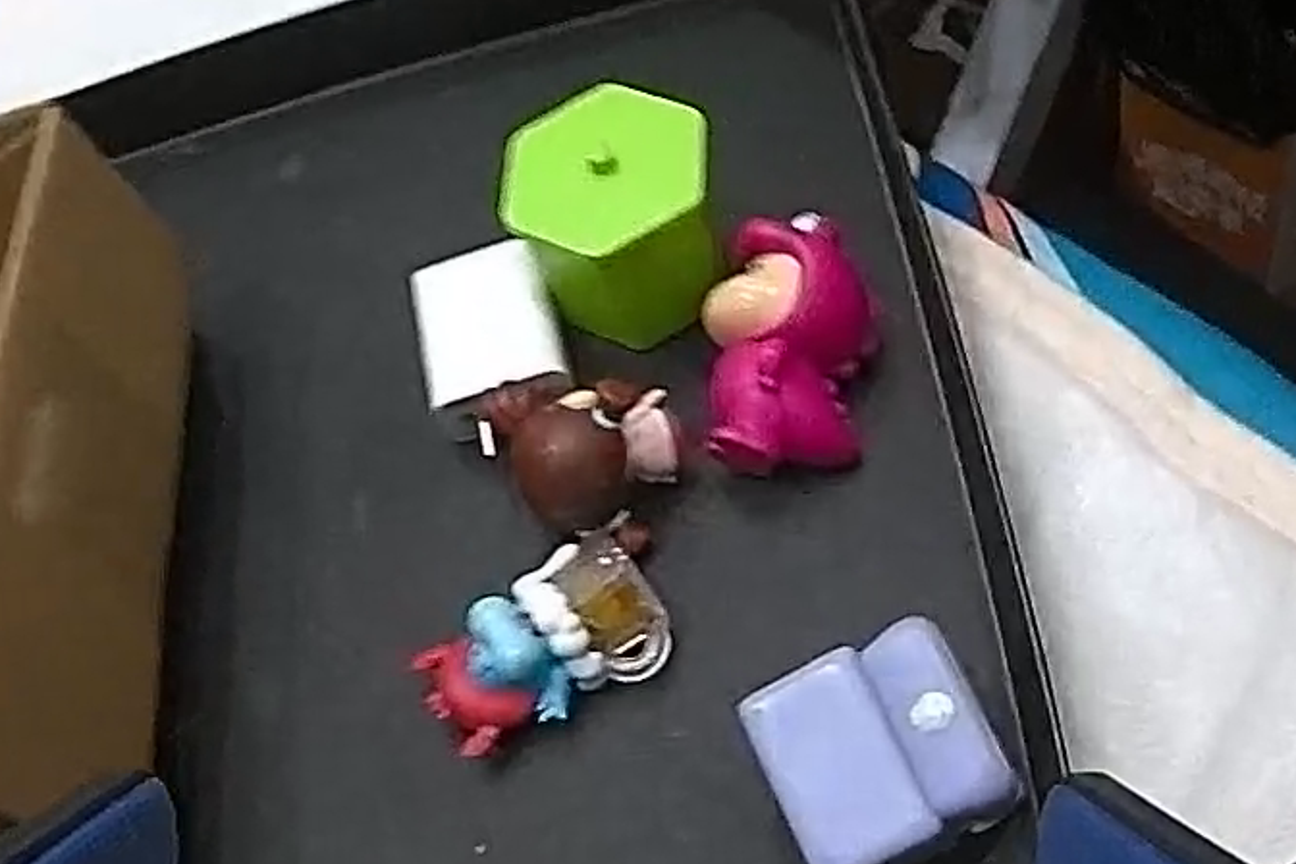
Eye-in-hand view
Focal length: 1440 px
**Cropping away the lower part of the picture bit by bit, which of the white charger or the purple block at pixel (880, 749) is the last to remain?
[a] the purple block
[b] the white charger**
[b]

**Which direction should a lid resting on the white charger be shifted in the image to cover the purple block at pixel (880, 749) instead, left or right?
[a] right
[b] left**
[a]

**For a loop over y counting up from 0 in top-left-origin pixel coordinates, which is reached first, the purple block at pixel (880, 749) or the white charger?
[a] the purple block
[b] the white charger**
[b]

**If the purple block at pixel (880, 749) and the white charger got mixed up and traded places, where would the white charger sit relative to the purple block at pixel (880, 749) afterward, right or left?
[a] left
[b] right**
[b]

